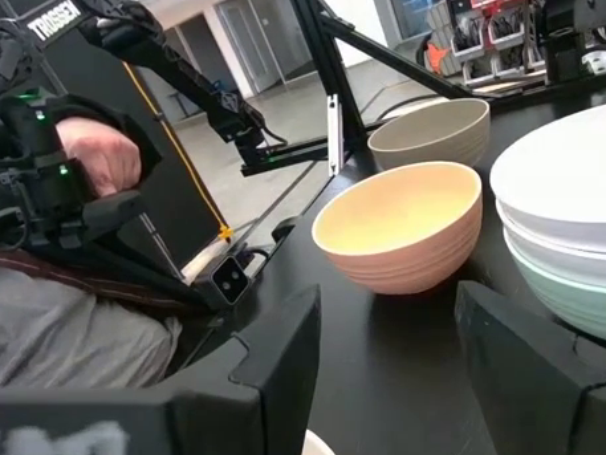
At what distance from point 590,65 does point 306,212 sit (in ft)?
1.523

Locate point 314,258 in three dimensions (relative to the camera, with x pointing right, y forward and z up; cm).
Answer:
(1.5, 48.8, -3.5)

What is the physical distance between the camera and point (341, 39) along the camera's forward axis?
0.653m

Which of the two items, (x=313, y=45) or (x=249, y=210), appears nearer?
(x=313, y=45)

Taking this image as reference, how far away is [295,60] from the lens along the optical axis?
4327mm

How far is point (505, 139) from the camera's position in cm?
54.6

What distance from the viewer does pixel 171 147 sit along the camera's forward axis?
7.059ft

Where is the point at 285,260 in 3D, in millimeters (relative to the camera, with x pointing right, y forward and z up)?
(-19, 511, -39)

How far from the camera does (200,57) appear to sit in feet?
13.820

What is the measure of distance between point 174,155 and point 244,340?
2.208 m

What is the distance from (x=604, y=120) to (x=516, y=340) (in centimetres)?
27.2

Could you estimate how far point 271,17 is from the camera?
416.3 centimetres

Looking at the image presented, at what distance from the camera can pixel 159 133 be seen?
2.113m

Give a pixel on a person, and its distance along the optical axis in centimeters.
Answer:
(40, 291), 44.4 centimeters

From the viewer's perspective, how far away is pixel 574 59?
57.4 centimetres

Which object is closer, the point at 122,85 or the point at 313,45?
the point at 313,45

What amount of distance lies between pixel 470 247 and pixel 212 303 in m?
0.274

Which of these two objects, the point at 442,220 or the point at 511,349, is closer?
the point at 511,349
